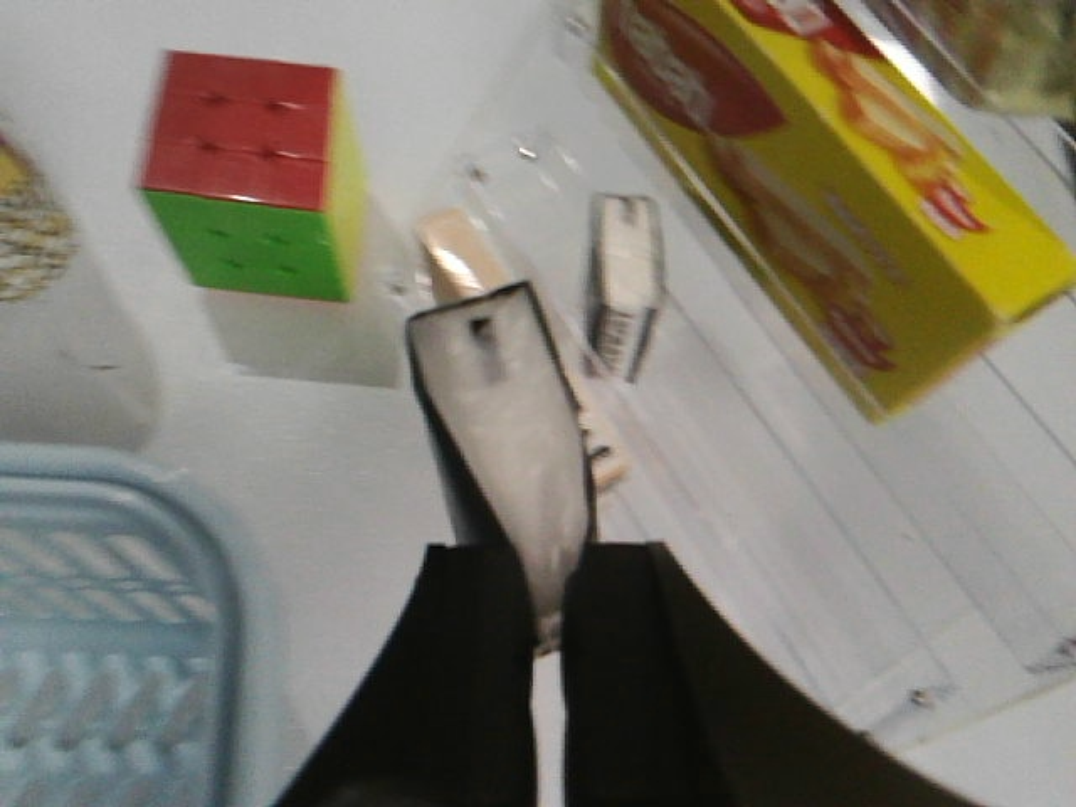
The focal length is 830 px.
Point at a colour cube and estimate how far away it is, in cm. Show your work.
Pixel: (253, 172)
Edges: (243, 289), (266, 62)
Span in pixels = sqrt((266 - 243)^2 + (289 - 62)^2) = 228 px
Real span ≈ 12.2 cm
Depth = focal length * real span / span in pixels = 830 * 12.2 / 228 = 44.4 cm
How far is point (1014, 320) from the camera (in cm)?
24.8
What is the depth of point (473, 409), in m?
0.123
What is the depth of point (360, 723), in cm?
7.9
